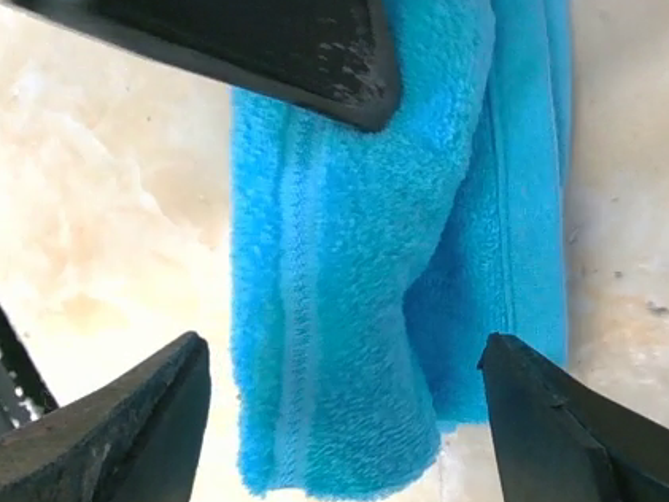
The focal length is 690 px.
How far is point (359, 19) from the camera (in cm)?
13.9
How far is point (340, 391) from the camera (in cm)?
15.5
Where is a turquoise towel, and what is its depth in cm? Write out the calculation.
Location: (399, 221)
Edge pixels: (234, 219), (560, 225)
Span in pixels = √((560 - 234)² + (225 - 219)²) = 326 px
Actual span ≈ 8.1 cm
Depth = focal length · actual span / span in pixels = 690 · 8.1 / 326 = 17.1 cm
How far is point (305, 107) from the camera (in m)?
0.142
